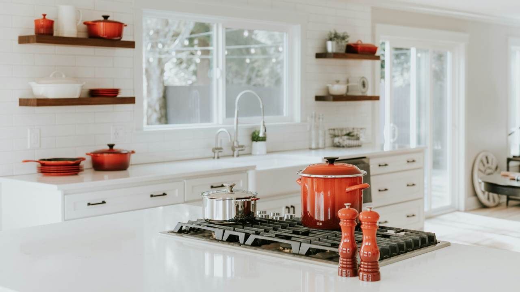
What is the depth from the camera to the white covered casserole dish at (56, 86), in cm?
379.7
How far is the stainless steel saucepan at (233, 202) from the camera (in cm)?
197.8
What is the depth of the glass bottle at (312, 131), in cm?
574.2
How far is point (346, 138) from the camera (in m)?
5.914
